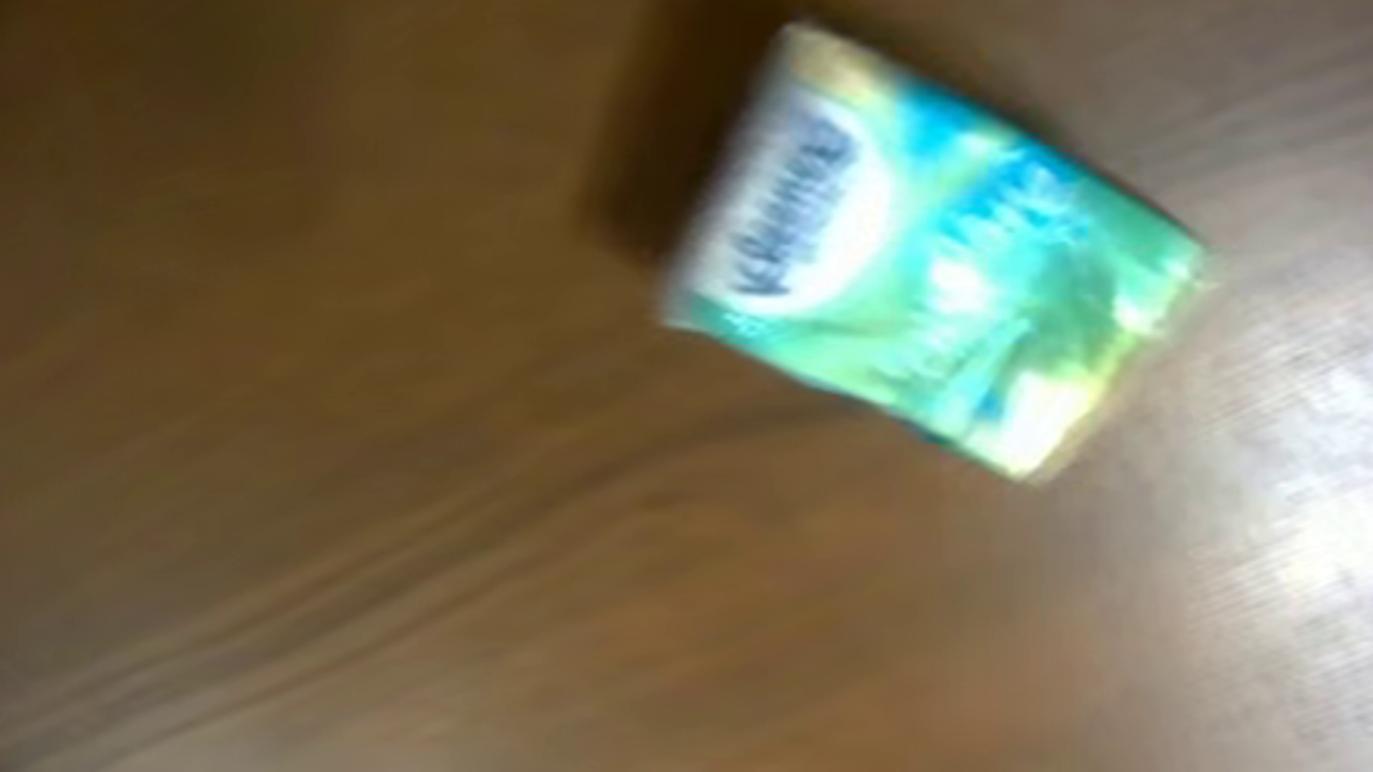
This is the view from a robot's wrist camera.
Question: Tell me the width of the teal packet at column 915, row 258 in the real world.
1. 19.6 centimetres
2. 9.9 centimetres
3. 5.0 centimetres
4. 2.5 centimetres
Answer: 3

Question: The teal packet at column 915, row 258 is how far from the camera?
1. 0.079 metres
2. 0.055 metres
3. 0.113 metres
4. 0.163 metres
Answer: 4

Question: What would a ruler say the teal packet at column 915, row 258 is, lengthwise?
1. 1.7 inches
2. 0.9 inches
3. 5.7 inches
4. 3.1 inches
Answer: 4

